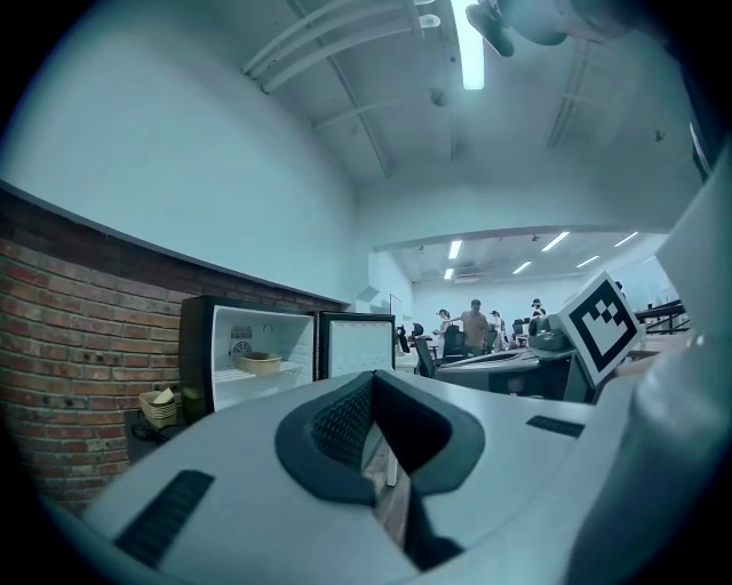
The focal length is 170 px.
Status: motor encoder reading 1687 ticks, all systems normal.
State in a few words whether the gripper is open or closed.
Nearly closed, tips together
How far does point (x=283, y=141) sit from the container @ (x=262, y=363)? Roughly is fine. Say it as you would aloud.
one hundred forty-eight centimetres
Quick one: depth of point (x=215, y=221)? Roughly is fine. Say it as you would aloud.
sixty-two centimetres
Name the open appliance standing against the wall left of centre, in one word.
Fridge
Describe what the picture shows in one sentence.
A fisheye view over a gripper shows an open mini fridge with a bowl inside beside a brick wall, with people and desks in a bright workspace behind.
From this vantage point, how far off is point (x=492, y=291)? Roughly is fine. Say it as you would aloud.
four hundred forty-four centimetres
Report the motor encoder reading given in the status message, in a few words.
1687 ticks
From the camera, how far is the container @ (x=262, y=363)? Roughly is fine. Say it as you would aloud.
forty-seven centimetres
